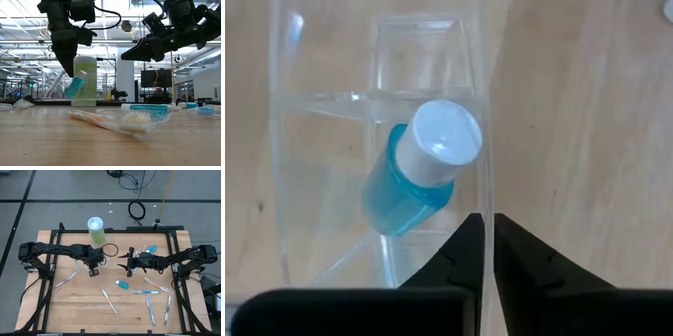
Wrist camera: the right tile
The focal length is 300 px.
As seen in the photo, which lies farther from the camera: the point at 350,82 or the point at 569,275? -> point at 350,82
Is it the point at 416,216 or the point at 480,208 that's closer to the camera? -> point at 416,216
Please tell me the depth of the point at 275,276 as seen from the camera. Answer in inches. Number only. -> 8.4
Depth of the point at 453,222 from the viewer (inches)? Number only. -> 8.0
What distance separates the point at 230,58 from the camera (inches)? Number only. -> 8.0
what is distance between the point at 453,222 and the point at 480,208
Answer in inches. Number only. -> 0.8
